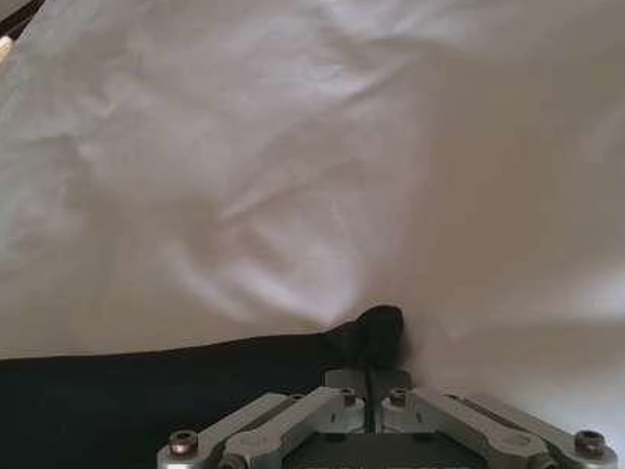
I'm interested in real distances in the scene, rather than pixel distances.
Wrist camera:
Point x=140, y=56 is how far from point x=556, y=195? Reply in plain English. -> Taking depth into account, point x=556, y=195 and point x=140, y=56 are 42 cm apart.
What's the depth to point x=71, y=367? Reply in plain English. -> Point x=71, y=367 has a depth from the camera of 29 cm.
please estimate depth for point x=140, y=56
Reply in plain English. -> The distance between the lens and point x=140, y=56 is 53 cm.
